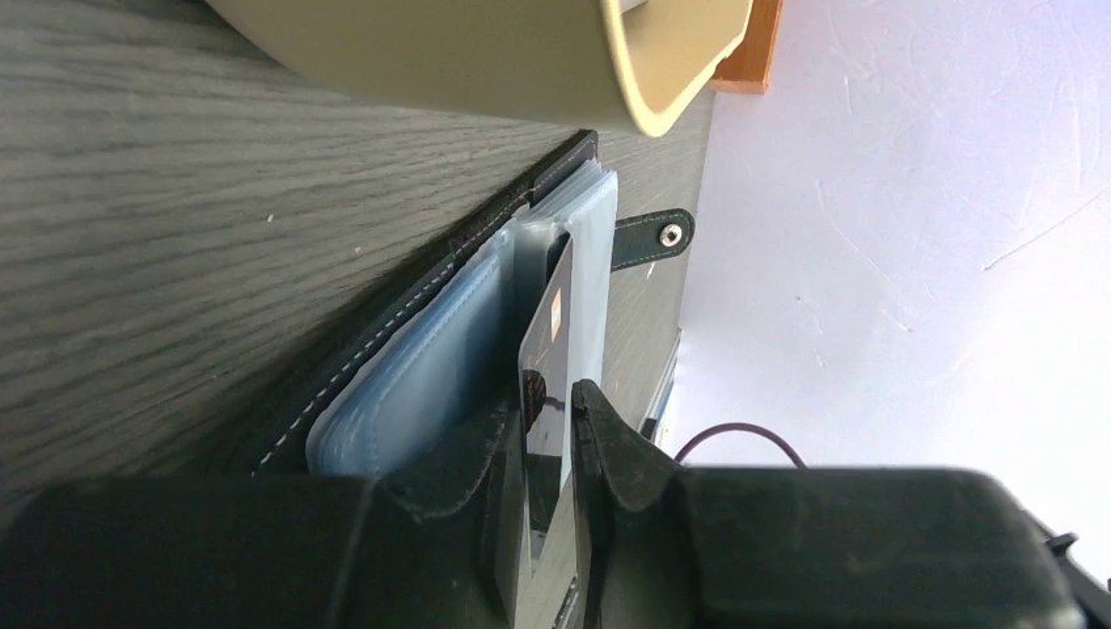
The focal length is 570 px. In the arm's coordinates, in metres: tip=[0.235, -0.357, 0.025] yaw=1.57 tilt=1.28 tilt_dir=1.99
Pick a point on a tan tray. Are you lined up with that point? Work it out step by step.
Tan tray: at (524, 66)
Where the gripper would land if it went straight down: (546, 385)
Gap right in the picture ≈ -0.073 m
Gap up in the picture ≈ 0.081 m
Picture right, in the arm's axes = (cos(yaw), sin(yaw)) = (cos(1.57), sin(1.57)) = (0.001, 1.000)
Picture up, in the arm's axes = (-sin(yaw), cos(yaw)) = (-1.000, 0.001)
Move = gap right · picture right + gap up · picture up = -0.073 · (0.001, 1.000) + 0.081 · (-1.000, 0.001) = (-0.081, -0.073) m
Goal = tip + move = (0.235, -0.357) + (-0.081, -0.073) = (0.154, -0.430) m
Length of the move = √((-0.081)² + (-0.073)²) = 0.109 m
Lined up (within 0.02 m)? 0.109 ≥ 0.02, so no
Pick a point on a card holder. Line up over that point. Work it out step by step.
Card holder: at (419, 361)
Where the gripper would land if it went straight down: (546, 385)
Gap right in the picture ≈ -0.049 m
Gap up in the picture ≈ 0.035 m
Picture right, in the arm's axes = (cos(yaw), sin(yaw)) = (cos(1.57), sin(1.57)) = (0.001, 1.000)
Picture up, in the arm's axes = (-sin(yaw), cos(yaw)) = (-1.000, 0.001)
Move = gap right · picture right + gap up · picture up = -0.049 · (0.001, 1.000) + 0.035 · (-1.000, 0.001) = (-0.035, -0.049) m
Goal = tip + move = (0.235, -0.357) + (-0.035, -0.049) = (0.200, -0.406) m
Length of the move = √((-0.035)² + (-0.049)²) = 0.060 m
Lined up to begin with (within 0.02 m)? 0.060 ≥ 0.02, so no
